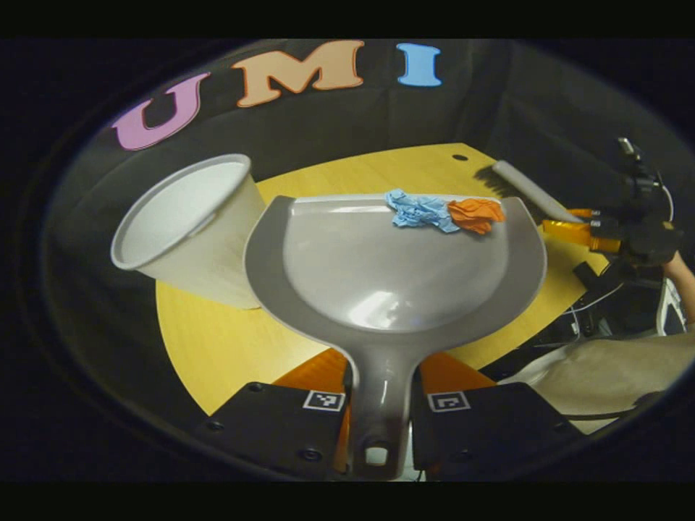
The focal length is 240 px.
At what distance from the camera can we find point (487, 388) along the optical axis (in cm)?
6.3

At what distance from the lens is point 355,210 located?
186mm

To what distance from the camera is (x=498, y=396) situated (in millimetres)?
57

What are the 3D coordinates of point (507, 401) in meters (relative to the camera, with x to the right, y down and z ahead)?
(0.054, 0.059, 0.052)

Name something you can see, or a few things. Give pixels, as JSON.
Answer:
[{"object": "bench", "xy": [227, 347]}, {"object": "blue scrap", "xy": [419, 210]}, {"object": "orange scrap", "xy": [475, 213]}]

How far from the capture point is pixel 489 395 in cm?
5.9

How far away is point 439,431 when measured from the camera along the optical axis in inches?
1.85

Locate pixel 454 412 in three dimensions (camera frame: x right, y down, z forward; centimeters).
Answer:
(3.3, 5.9, 5.5)

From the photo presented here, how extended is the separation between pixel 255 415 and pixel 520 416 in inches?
3.55

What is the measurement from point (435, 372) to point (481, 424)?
0.151 ft

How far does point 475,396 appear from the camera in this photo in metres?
0.06

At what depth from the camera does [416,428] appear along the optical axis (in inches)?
2.10

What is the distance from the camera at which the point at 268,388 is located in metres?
0.07
